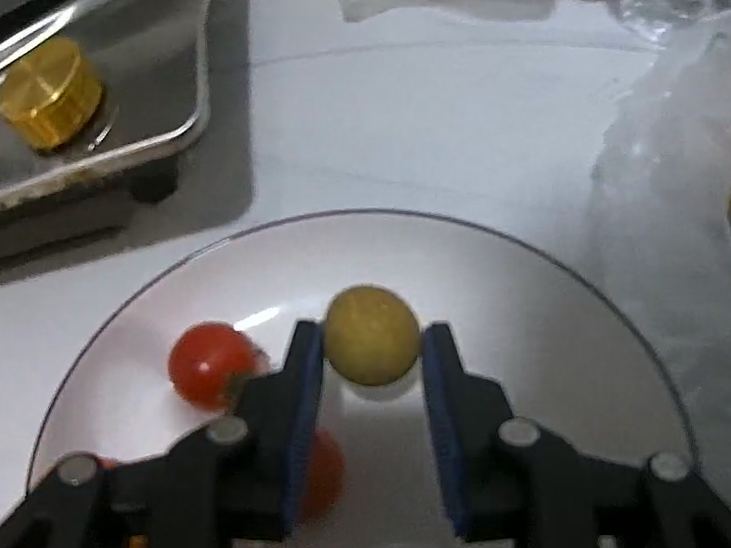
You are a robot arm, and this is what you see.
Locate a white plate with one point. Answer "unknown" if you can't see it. [601, 308]
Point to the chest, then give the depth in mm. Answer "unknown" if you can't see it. unknown
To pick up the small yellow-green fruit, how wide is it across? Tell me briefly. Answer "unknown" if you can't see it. The small yellow-green fruit measures 23 millimetres across.
